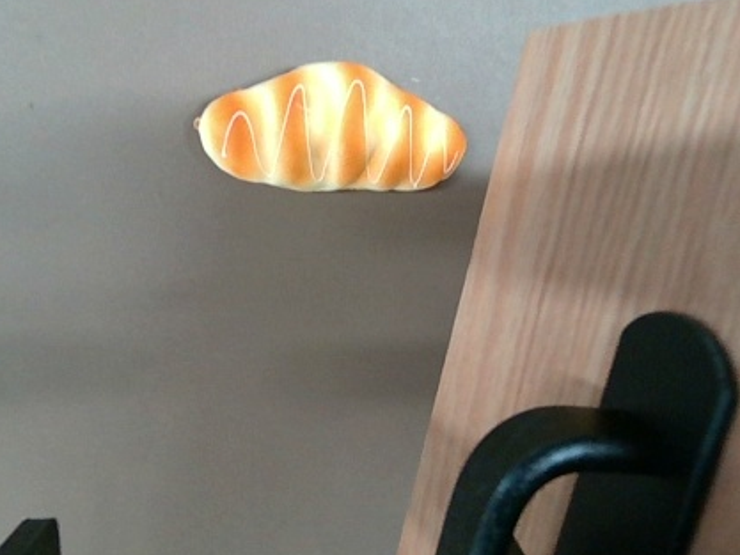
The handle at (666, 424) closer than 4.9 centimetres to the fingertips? No.
